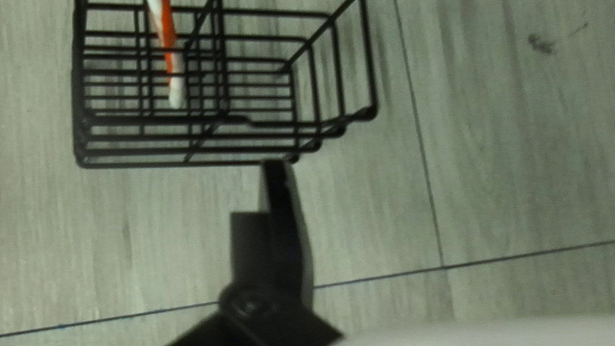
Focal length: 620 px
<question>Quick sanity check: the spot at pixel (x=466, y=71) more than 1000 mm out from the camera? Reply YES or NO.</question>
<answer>NO.</answer>
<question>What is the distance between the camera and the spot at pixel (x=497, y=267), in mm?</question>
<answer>395</answer>
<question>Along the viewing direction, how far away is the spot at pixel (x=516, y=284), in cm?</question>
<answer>39.8</answer>
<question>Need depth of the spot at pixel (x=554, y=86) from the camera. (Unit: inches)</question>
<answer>17.3</answer>
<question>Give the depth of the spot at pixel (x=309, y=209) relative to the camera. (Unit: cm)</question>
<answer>35.6</answer>
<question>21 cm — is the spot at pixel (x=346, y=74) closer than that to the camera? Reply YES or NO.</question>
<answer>NO.</answer>
